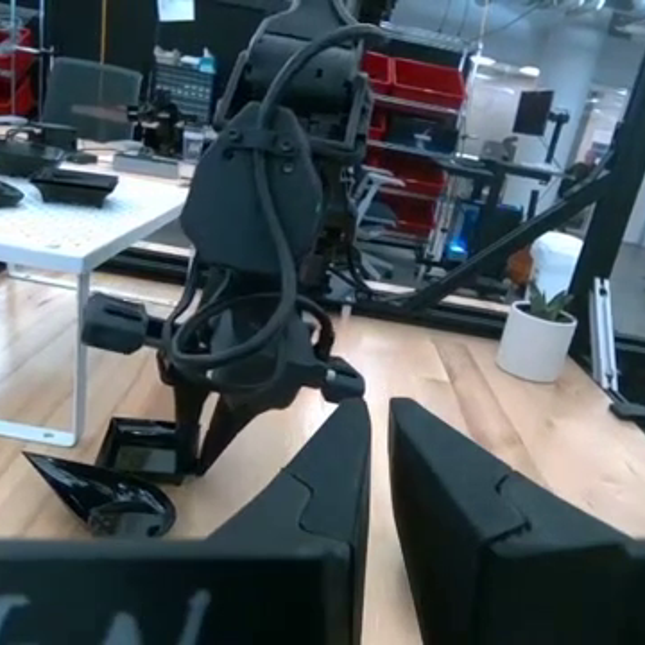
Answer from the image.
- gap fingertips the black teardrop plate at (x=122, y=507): 26.2 cm
